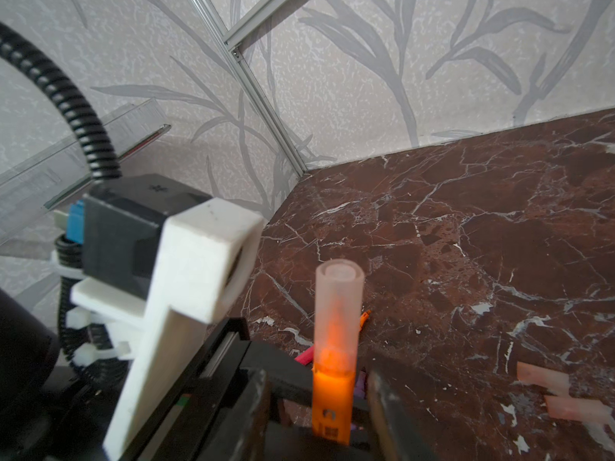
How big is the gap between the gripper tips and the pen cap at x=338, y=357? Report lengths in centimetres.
1.3cm
